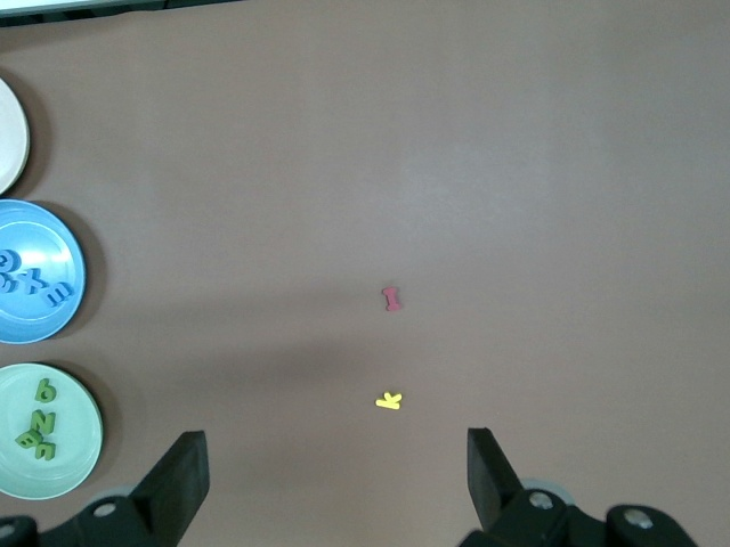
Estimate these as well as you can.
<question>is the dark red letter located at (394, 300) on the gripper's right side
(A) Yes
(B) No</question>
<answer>A</answer>
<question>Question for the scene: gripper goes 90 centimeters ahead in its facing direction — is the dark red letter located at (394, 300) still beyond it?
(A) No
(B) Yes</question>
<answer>A</answer>
